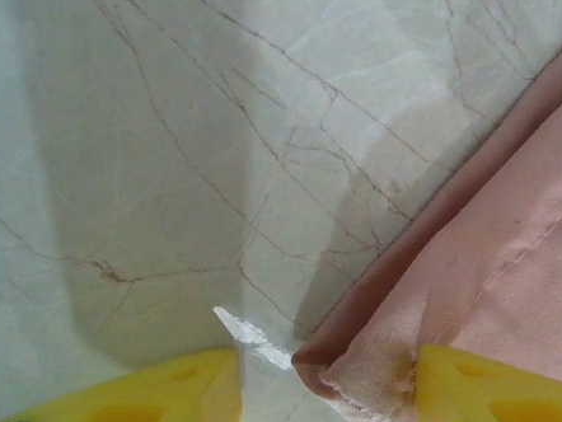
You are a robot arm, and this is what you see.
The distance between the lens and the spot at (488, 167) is 3.6 inches.
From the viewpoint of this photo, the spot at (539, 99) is 3.4 inches away.
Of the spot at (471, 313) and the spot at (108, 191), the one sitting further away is the spot at (471, 313).
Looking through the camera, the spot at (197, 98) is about 2.9 inches away.
